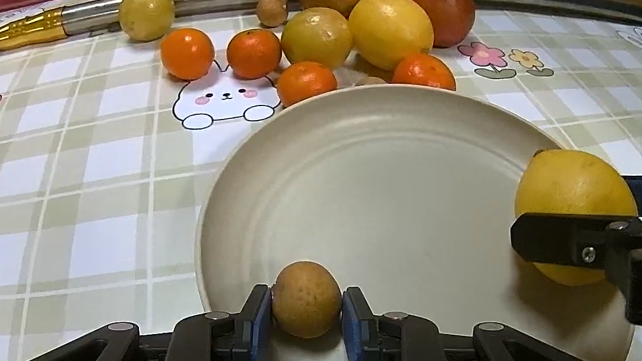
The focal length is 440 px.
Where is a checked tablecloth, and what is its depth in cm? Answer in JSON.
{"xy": [20, 177], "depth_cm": 21.6}
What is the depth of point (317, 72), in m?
0.239
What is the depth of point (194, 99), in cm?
26.3
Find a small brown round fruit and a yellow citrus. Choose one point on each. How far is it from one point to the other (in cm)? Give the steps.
Small brown round fruit: at (307, 298), depth ≈ 13.5 cm
Yellow citrus: at (390, 29), depth ≈ 25.3 cm
Difference across the image ≈ 14.2 cm
Depth difference = 25.3 − 13.5 = 11.8 cm
Straight-line distance = √(difference across the image² + depth difference²) = √(14.2² + 11.8²) = 18.5 cm
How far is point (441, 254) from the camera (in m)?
0.183
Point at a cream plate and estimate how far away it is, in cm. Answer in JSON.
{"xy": [372, 172], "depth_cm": 21.2}
